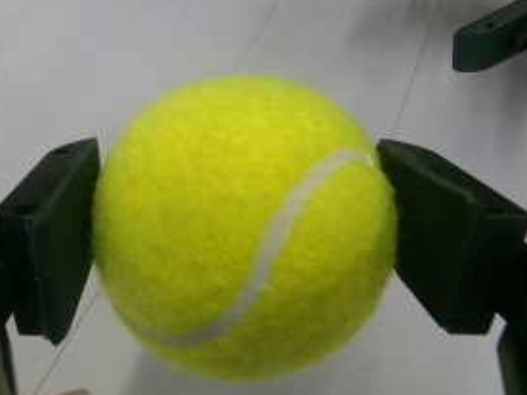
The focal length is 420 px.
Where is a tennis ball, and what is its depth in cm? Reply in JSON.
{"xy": [245, 216], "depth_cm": 7.5}
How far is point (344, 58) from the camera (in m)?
0.245
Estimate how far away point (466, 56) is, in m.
0.176
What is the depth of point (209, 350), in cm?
8.3
